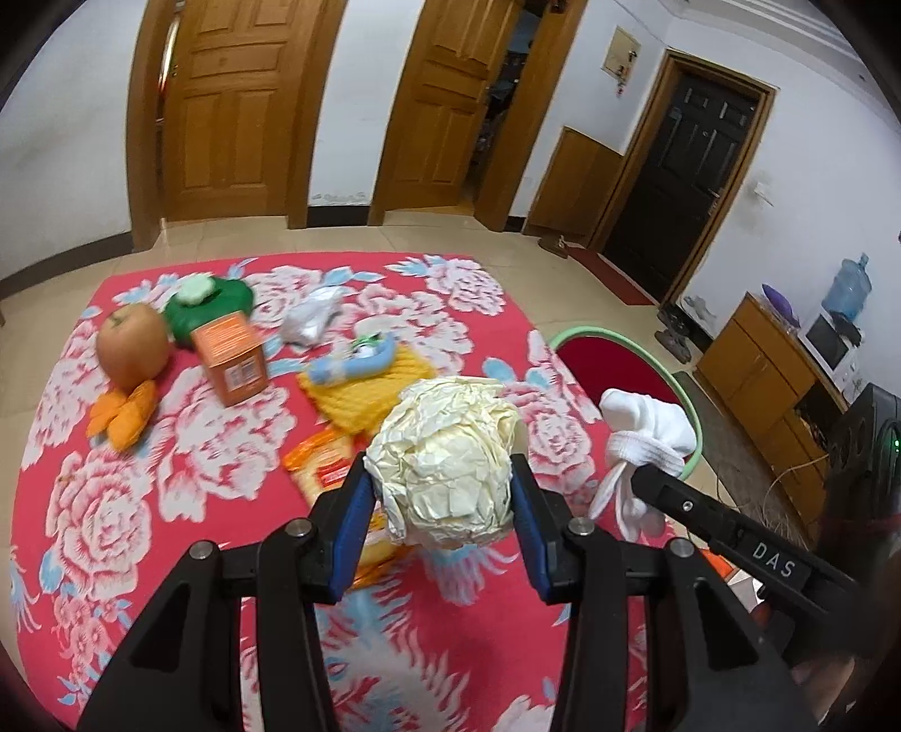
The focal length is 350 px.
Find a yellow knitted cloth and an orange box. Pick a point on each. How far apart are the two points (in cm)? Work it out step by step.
Yellow knitted cloth: pixel (358, 407), depth ≈ 22.0 cm
Orange box: pixel (230, 349), depth ≈ 20.7 cm
Difference across the image ≈ 10.1 cm
Depth difference = 22.0 − 20.7 = 1.3 cm
Total distance = √(difference across the image² + depth difference²) = √(10.1² + 1.3²) = 10.2 cm
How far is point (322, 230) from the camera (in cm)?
165.9
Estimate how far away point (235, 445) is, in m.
0.205
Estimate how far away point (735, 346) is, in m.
1.343
